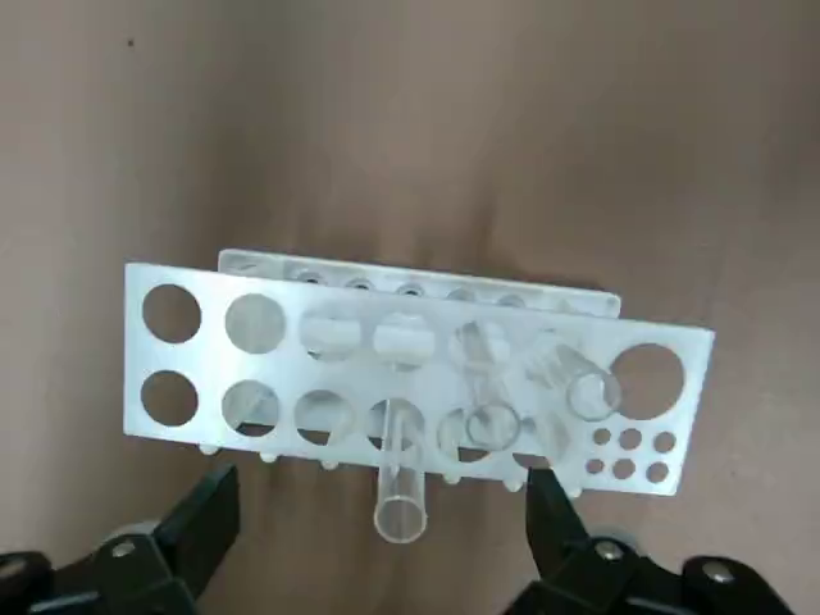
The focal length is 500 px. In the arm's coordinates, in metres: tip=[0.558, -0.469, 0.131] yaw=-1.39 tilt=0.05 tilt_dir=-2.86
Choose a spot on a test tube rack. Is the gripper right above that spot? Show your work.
Test tube rack: pixel (415, 373)
Where the gripper would land: (390, 443)
Error right in the picture: about 0.009 m
Error up in the picture: about 0.023 m
Picture right, in the arm's axes = (cos(yaw), sin(yaw)) = (cos(-1.39), sin(-1.39)) = (0.180, -0.984)
Picture up, in the arm's axes = (-sin(yaw), cos(yaw)) = (0.984, 0.180)
Move = error right * picture right + error up * picture up = 0.009 * (0.180, -0.984) + 0.023 * (0.984, 0.180) = (0.024, -0.005) m
New position = tip + move = (0.558, -0.469) + (0.024, -0.005) = (0.582, -0.474) m
Distance to move = sqrt(0.024^2 + (-0.005)^2) = 0.025 m
Lined up (within 0.02 m)? 0.025 >= 0.02, so no
